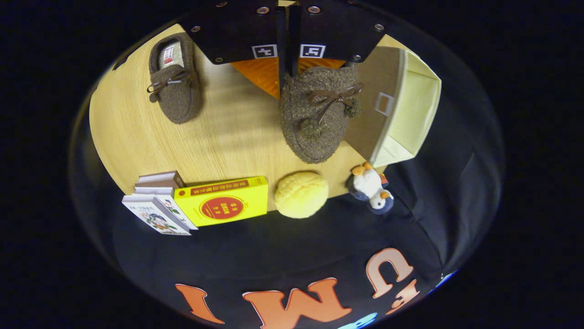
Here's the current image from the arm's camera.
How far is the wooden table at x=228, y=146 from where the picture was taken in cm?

Around 32.3 cm.

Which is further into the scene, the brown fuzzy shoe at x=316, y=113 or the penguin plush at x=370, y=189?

The penguin plush.

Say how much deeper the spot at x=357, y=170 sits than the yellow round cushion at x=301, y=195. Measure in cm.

Around 13.4 cm.

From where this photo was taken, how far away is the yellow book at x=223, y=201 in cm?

Around 36.7 cm.

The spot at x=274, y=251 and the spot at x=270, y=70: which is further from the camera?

The spot at x=274, y=251.

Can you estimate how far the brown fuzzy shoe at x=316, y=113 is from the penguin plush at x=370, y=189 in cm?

Around 47.8 cm.

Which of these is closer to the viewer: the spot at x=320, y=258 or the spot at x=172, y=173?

The spot at x=172, y=173.

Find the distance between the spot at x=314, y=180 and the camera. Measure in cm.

Around 40.0 cm.

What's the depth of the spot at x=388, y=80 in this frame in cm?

Around 16.2 cm.

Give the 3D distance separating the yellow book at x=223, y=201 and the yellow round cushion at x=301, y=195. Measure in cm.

Around 21.2 cm.

